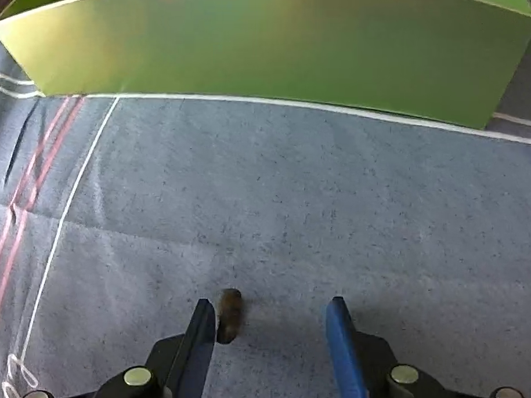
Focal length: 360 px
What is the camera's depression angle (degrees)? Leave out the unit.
62
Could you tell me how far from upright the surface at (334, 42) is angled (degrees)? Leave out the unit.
2
